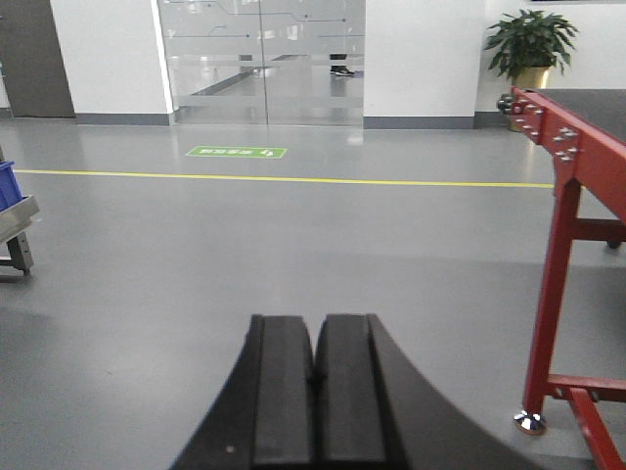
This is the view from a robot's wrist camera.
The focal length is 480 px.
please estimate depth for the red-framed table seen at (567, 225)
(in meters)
1.07 meters
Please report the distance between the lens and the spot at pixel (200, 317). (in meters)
1.70 meters
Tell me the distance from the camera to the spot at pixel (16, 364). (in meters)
1.52 meters
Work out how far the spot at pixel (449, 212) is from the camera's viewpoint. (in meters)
2.46 meters
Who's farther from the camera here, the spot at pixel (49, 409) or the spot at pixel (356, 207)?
the spot at pixel (356, 207)
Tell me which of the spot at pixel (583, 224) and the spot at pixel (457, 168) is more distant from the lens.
the spot at pixel (457, 168)
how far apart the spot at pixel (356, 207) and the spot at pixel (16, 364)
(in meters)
1.64 meters
